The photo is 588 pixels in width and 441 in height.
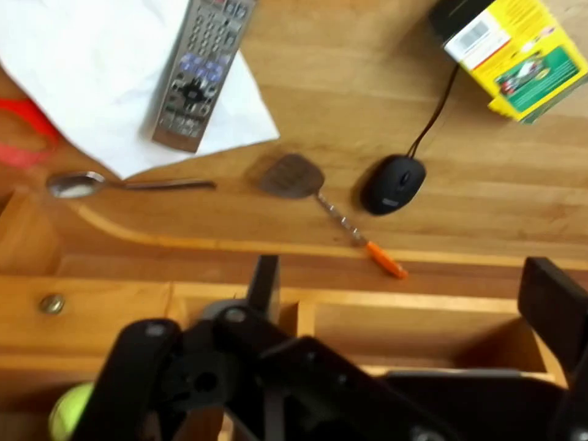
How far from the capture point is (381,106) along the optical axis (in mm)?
470

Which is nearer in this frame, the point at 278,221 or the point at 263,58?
the point at 263,58

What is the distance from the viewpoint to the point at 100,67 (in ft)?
1.389

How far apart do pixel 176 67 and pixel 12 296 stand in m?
0.287

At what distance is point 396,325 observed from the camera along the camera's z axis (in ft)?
1.812

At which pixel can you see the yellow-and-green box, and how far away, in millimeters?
(521, 61), 384 millimeters

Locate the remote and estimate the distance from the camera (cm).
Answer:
(194, 92), 43.8 cm

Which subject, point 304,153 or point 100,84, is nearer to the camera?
point 100,84

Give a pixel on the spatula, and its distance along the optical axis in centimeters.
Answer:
(341,218), 61.8 centimeters

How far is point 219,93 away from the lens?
0.437 m

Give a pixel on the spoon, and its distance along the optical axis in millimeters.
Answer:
(80,184), 546 millimeters

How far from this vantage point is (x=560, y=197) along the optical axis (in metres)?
0.581

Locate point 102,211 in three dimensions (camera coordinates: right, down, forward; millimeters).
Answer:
(-251, -12, 603)

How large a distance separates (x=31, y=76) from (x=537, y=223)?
2.084 ft

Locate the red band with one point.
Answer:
[38, 117]

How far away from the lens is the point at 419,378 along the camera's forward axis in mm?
95

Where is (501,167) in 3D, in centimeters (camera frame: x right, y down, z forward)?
(25.3, -6.5, 53.8)

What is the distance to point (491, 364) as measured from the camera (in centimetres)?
59.4

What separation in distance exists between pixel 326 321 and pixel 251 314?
0.444 m

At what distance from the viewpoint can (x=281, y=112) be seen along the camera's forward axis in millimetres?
478

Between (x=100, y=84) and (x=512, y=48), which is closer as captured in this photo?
(x=512, y=48)

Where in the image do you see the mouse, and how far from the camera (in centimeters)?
(395, 184), 54.2 centimeters

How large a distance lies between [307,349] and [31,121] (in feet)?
1.569
